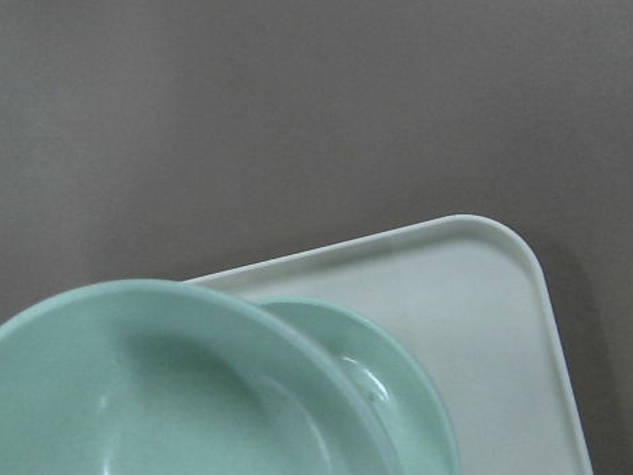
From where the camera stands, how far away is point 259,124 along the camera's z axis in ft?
1.076

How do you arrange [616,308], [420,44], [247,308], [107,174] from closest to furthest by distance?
1. [247,308]
2. [616,308]
3. [420,44]
4. [107,174]

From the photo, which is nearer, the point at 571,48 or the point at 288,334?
the point at 288,334

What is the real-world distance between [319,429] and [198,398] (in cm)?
4.0

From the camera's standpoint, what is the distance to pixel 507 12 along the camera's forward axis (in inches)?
11.00

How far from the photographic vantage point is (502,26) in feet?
0.918

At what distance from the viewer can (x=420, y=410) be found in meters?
0.269

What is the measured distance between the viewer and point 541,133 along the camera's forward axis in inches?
10.66

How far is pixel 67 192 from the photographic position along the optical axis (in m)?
0.377

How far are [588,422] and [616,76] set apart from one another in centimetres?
14.7

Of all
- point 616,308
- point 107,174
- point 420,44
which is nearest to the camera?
point 616,308

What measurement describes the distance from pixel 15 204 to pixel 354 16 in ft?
0.771

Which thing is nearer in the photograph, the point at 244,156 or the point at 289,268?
the point at 289,268

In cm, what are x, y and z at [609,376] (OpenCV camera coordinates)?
(12.1, 5.8, 25.5)

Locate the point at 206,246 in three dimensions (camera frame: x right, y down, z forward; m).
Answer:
(-0.058, 0.005, 0.336)

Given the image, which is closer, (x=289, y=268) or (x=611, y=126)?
(x=611, y=126)

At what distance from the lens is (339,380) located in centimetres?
21.5

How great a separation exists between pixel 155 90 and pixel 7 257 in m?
0.139

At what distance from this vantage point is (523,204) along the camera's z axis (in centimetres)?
27.2

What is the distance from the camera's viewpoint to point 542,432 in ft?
0.863

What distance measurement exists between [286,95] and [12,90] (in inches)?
7.47

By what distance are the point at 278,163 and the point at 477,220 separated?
10.9 cm

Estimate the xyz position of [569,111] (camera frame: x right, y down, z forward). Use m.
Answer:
(0.111, -0.055, 0.266)
